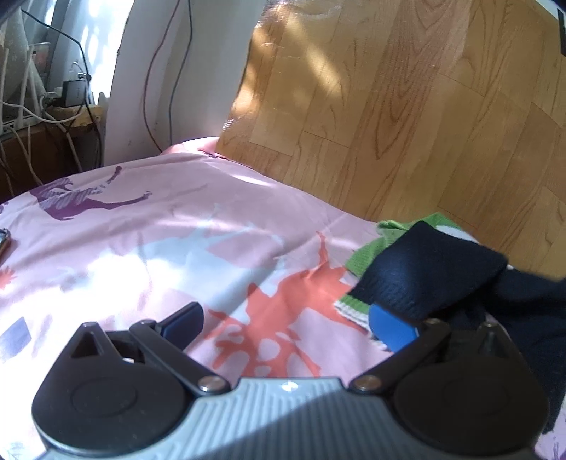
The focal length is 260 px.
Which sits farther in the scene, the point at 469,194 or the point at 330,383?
the point at 469,194

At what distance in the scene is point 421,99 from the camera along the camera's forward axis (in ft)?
1.062

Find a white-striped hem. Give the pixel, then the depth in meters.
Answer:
(352, 308), 0.194 meters

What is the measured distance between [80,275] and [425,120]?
0.459m

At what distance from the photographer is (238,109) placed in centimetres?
42.4

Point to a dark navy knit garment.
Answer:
(432,272)

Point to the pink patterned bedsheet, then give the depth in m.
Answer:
(159, 226), 0.219 m

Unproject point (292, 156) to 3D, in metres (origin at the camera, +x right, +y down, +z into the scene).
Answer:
(0.003, -0.143, 0.428)

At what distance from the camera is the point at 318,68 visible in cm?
35.8

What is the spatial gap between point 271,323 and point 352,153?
32.1cm

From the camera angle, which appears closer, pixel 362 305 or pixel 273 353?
pixel 273 353

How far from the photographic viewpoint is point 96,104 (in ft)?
1.158

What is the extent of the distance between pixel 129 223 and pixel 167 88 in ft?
1.324

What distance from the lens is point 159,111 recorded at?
0.466 meters

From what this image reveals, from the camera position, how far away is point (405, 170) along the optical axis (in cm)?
38.0

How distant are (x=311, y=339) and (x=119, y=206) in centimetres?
22.0

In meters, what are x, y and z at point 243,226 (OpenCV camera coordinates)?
(-0.049, -0.015, 0.268)

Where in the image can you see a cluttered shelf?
(64, 103)

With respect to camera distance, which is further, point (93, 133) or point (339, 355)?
point (93, 133)

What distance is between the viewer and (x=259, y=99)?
0.410 m

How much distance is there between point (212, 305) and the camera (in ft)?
0.556
